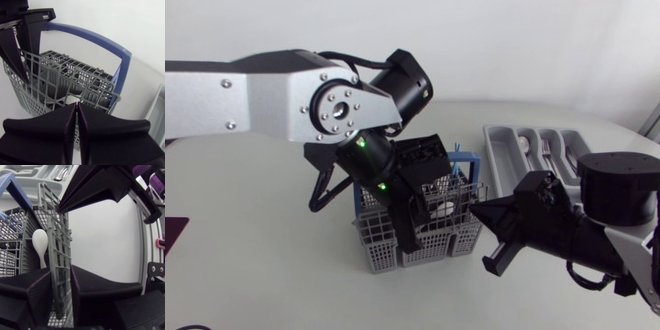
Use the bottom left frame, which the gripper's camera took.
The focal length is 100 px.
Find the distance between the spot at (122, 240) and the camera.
Around 11.7 in
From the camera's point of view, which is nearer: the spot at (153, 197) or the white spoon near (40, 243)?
The white spoon near (40, 243)
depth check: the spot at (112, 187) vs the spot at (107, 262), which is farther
The spot at (107, 262)
